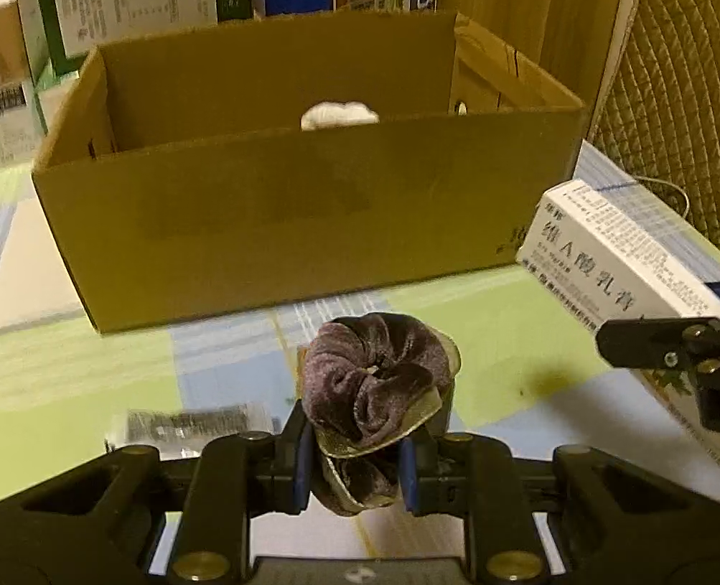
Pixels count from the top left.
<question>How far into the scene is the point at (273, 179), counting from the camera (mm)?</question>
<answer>286 mm</answer>
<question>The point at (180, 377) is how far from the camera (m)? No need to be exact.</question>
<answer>0.31 m</answer>
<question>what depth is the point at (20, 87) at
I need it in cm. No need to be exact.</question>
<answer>44 cm</answer>
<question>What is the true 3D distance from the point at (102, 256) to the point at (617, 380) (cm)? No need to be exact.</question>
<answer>33 cm</answer>
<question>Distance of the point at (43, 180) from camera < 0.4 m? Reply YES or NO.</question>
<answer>YES</answer>
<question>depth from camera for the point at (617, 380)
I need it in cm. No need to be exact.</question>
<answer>32 cm</answer>
